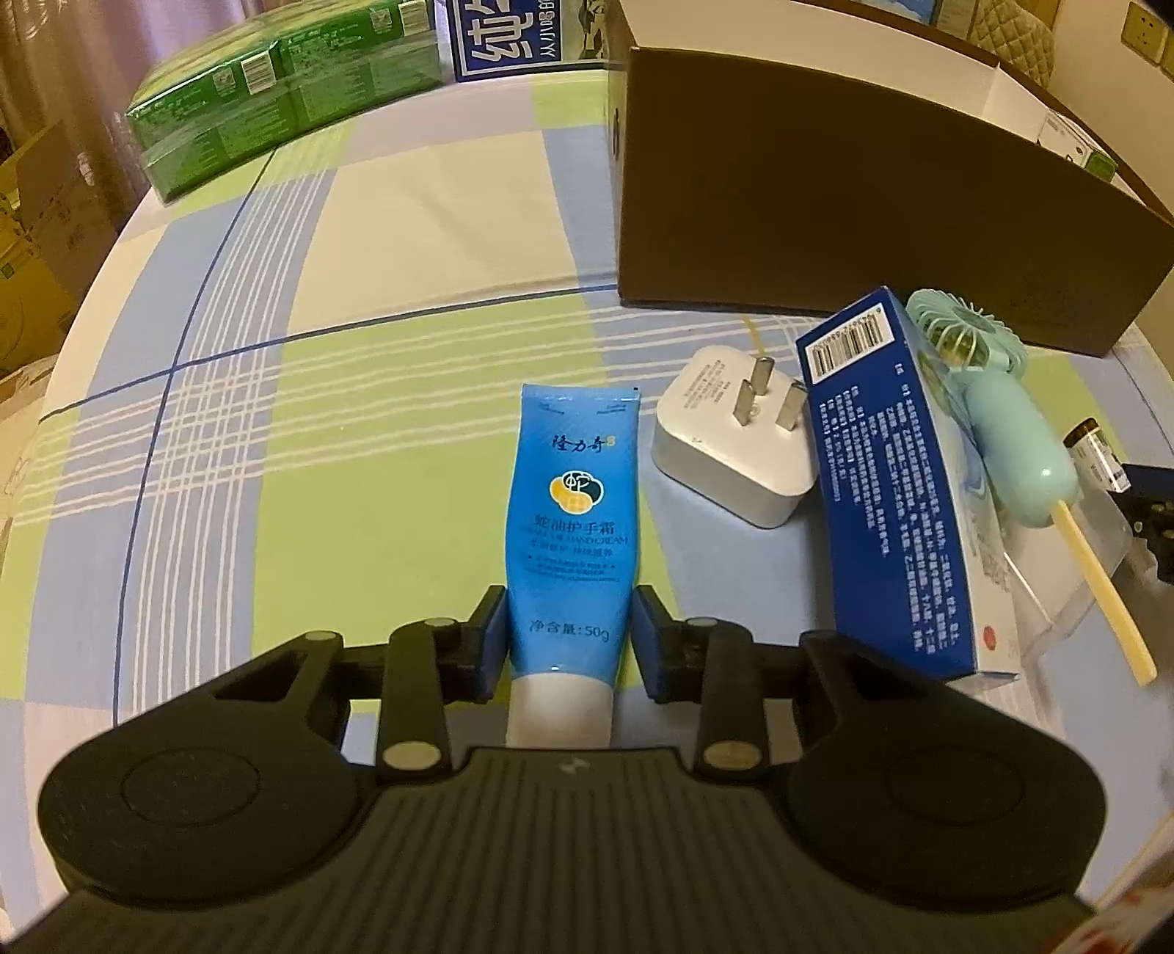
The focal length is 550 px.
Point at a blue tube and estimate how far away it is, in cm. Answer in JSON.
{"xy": [572, 548], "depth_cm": 15.8}
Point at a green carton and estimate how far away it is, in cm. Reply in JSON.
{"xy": [307, 64], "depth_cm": 30.0}
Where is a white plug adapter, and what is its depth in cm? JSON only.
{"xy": [731, 422], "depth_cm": 17.4}
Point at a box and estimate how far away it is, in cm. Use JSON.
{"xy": [919, 568], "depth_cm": 11.2}
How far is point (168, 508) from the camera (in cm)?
18.9
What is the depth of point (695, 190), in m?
0.18
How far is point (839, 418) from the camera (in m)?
0.15
